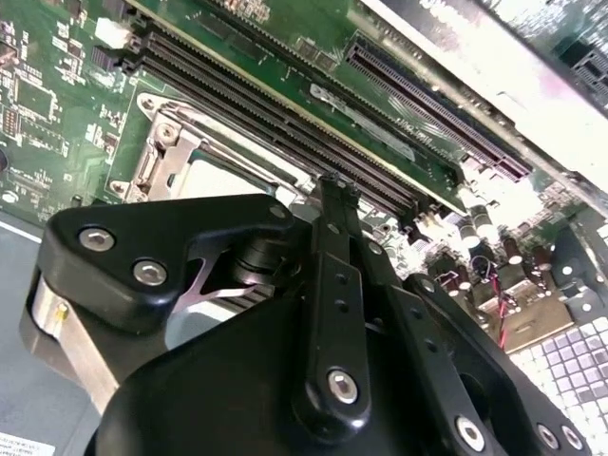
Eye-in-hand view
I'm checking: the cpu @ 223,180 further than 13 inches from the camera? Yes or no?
no

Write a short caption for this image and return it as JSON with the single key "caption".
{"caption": "A black robotic gripper reaching over a green computer motherboard"}

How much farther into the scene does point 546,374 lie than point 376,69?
approximately 1.8 inches

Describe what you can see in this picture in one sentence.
My black gripper, fastened with silver screws, is over a green circuit board with long dark slots, a metal-framed processor socket and many small electronic components.

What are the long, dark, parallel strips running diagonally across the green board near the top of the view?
They are memory slots on the circuit board.

